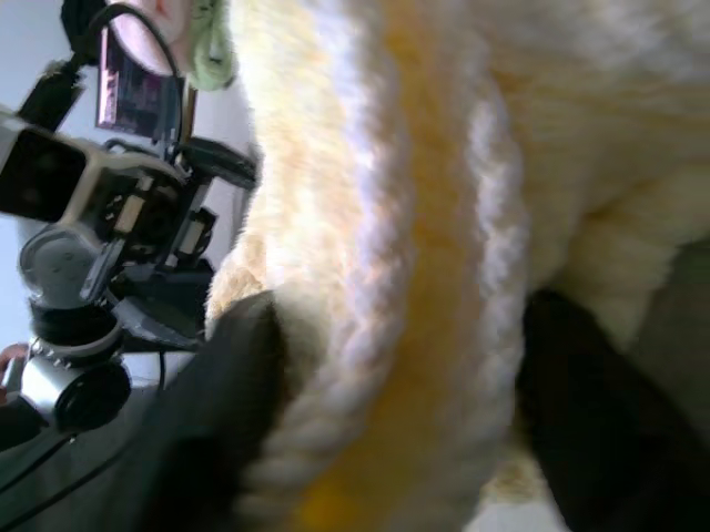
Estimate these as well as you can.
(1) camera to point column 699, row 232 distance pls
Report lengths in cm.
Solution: 7.8
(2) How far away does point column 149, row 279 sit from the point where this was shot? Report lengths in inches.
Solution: 8.6
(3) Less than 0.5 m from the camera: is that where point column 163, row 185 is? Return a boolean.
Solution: true
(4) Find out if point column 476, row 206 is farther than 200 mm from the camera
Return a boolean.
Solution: false
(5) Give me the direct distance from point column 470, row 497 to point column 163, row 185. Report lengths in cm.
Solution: 20.1
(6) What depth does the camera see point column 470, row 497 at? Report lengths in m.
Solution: 0.071
